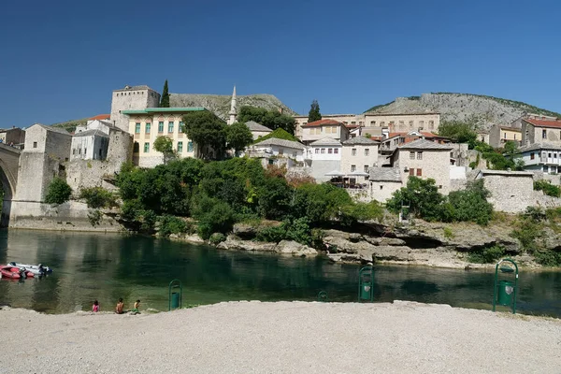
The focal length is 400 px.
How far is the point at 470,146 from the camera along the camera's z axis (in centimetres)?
5094

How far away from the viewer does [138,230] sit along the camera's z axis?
48.5m

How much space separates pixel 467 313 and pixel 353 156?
32.7 metres

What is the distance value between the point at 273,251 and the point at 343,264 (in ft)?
25.0

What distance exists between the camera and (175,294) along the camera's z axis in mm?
17625

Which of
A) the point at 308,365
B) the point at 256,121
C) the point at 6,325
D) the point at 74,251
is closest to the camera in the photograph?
the point at 308,365

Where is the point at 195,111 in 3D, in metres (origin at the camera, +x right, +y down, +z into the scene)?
(-10.54, -9.37, 50.06)

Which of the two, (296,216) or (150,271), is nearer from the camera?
(150,271)

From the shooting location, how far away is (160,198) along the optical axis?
4709 cm

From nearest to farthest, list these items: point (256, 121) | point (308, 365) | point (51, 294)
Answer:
point (308, 365) → point (51, 294) → point (256, 121)

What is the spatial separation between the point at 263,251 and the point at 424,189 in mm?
16402

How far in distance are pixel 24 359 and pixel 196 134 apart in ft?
132

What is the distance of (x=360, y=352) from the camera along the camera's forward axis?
991cm

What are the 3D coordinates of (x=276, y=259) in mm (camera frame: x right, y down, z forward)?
(-364, 6274, 34812)

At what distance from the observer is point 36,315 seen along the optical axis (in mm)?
15727

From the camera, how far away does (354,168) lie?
4641cm

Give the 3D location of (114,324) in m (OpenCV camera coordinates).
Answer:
(-5.50, 4.57, 13.34)

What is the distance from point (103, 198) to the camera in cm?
4866

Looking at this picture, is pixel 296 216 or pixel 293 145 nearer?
pixel 296 216

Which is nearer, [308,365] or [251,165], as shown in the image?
[308,365]

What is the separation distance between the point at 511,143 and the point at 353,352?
52.8 metres

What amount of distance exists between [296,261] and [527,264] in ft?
65.7

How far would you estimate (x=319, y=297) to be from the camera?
2162 cm
